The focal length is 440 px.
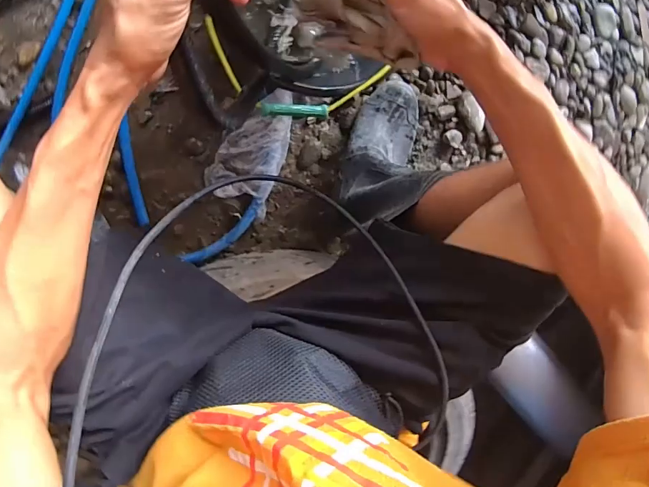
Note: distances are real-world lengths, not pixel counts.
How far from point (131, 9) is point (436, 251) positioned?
1.111ft

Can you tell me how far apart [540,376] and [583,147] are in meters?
0.667

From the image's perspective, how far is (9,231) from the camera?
0.227 meters

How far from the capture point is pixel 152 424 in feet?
1.160

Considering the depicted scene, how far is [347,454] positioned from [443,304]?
0.609ft

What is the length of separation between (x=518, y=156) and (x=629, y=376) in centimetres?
18.0

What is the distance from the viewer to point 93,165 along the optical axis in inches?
10.01

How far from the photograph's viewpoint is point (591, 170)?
26.5 cm

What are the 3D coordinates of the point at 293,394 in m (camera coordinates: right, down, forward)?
(-0.024, 0.127, 0.354)

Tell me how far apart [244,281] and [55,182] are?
0.379 meters

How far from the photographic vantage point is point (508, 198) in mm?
381

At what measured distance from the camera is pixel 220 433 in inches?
11.46

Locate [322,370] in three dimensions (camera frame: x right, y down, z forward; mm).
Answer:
(0, 111, 376)

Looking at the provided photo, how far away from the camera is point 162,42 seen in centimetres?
23.3

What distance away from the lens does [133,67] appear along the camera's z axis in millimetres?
234

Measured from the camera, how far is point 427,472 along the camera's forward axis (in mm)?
266

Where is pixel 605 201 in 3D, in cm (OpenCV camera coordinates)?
(19.8, -2.5, 26.1)

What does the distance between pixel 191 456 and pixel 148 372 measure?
8.3cm
